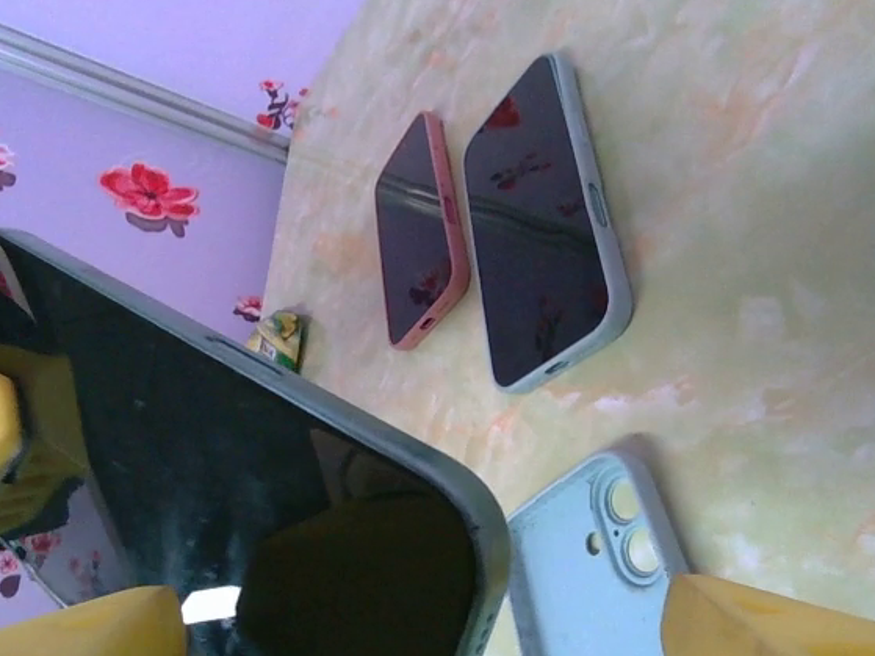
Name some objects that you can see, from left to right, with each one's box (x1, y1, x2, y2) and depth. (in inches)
green yellow snack packet: [246, 312, 305, 371]; 21.2 in
pink smartphone: [376, 111, 471, 351]; 13.6 in

